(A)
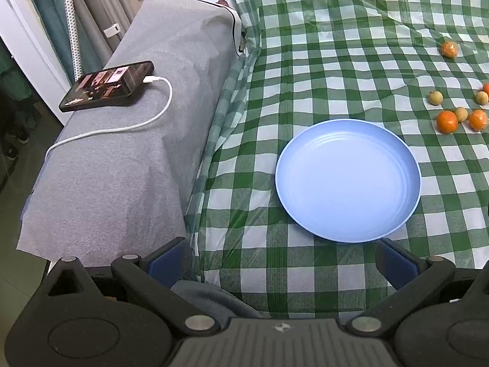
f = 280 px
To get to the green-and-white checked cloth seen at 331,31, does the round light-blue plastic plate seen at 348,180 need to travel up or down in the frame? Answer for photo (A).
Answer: up
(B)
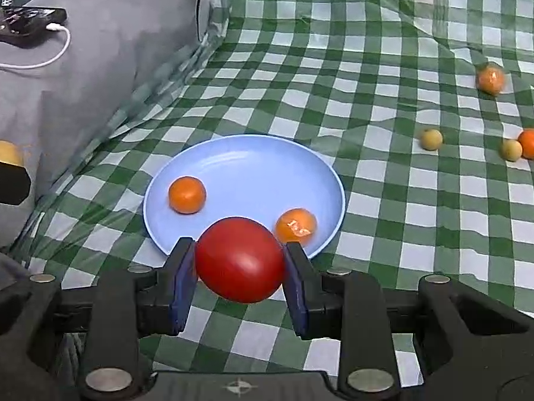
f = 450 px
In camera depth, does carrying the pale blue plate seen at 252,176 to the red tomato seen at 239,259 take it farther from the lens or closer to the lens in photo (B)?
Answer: closer
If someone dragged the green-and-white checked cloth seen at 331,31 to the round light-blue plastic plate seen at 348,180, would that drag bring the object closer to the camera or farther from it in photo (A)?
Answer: closer
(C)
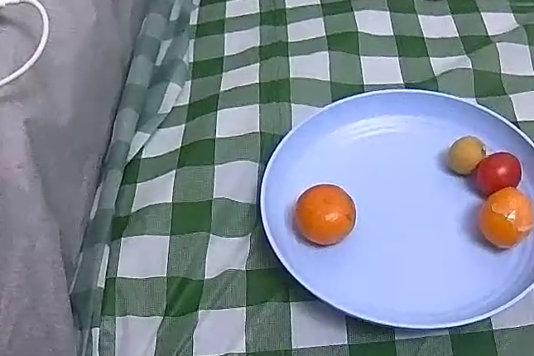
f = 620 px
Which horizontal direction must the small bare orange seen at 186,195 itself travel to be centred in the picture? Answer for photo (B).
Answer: right
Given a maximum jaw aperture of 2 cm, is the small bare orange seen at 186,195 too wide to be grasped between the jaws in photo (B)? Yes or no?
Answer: yes
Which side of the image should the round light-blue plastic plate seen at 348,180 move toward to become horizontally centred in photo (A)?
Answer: left
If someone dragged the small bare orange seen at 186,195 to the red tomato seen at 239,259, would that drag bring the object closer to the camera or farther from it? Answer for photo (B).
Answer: closer
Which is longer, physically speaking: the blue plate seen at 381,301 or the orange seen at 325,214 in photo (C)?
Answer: blue plate
